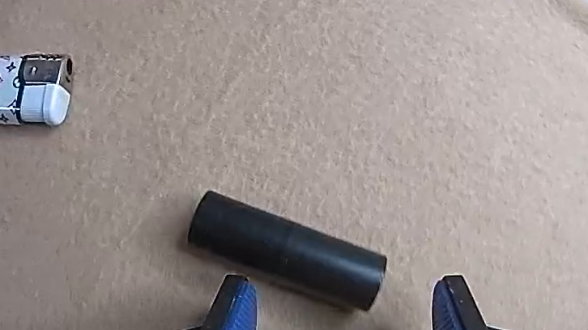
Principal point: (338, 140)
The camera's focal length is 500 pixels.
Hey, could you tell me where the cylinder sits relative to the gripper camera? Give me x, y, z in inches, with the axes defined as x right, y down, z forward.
(-0.6, 0.9, 5.0)
